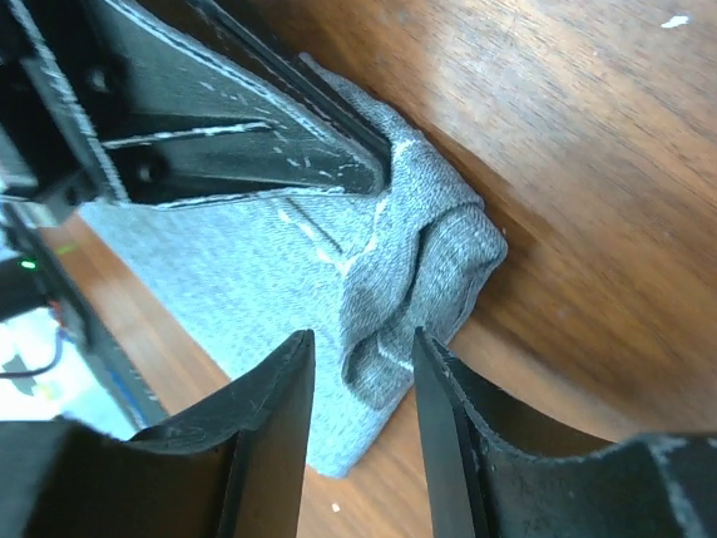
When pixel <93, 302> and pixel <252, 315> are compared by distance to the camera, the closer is pixel <252, 315>.
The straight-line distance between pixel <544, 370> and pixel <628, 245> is 4.8 cm.
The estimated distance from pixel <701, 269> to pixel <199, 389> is 33.4 cm.
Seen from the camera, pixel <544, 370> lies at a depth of 14.6 cm.
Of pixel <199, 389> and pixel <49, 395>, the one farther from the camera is pixel <49, 395>.
